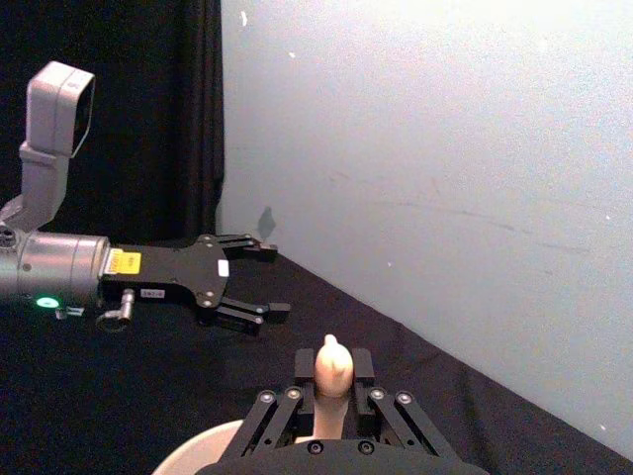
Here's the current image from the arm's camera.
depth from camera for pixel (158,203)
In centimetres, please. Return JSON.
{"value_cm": 93.3}
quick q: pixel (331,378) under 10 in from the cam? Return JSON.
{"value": true}
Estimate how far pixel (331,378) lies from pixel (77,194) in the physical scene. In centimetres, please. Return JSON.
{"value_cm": 87.2}
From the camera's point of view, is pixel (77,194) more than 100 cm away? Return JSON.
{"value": false}
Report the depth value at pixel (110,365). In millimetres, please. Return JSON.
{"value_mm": 403}
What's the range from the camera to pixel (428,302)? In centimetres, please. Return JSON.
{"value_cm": 52.2}
